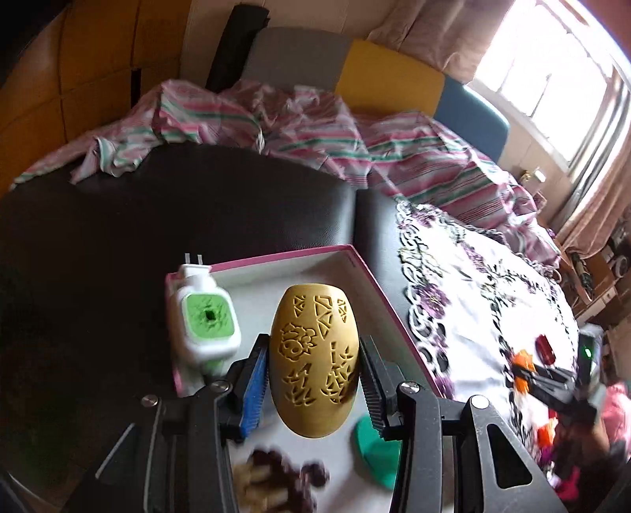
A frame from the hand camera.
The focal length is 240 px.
* **nearest pick (the spot at (405,178), the spot at (480,413)):** The spot at (480,413)
* **nearest pick (the spot at (453,140), the spot at (213,110)):** The spot at (213,110)
* **nearest pick (the spot at (252,83), the spot at (334,470)):** The spot at (334,470)
* **depth at the spot at (487,165):** 0.669 m
* **range the spot at (252,83) to the spot at (487,165):** 0.938 m
* **the spot at (453,140) → the spot at (334,470) length:** 0.874 m
* **the spot at (213,110)–the spot at (480,413) distance:** 0.651 m
